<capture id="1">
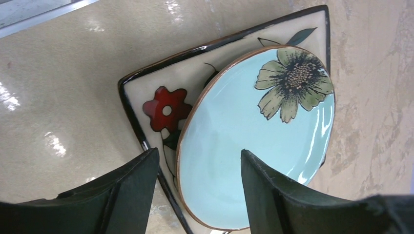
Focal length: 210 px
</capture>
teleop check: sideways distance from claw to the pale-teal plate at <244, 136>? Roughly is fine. Right: 4 cm
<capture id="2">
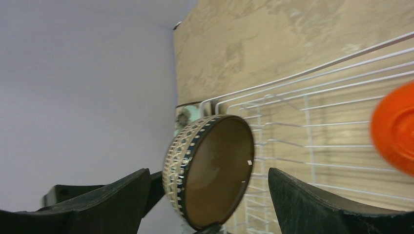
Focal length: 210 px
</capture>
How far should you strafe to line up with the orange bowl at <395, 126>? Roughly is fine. Right: 18 cm
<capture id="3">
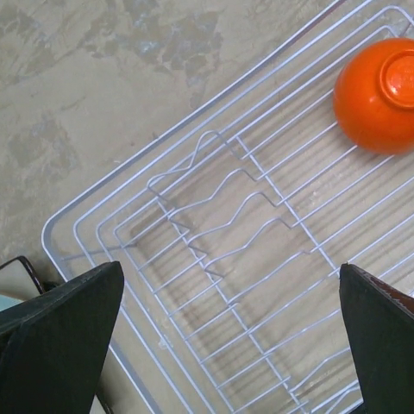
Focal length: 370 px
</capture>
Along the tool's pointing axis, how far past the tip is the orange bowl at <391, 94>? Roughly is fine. 20 cm
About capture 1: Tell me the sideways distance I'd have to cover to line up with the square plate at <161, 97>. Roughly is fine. Left: 3 cm
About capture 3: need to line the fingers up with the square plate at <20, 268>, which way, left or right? Left
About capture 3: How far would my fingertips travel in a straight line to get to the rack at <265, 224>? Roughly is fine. 26 cm
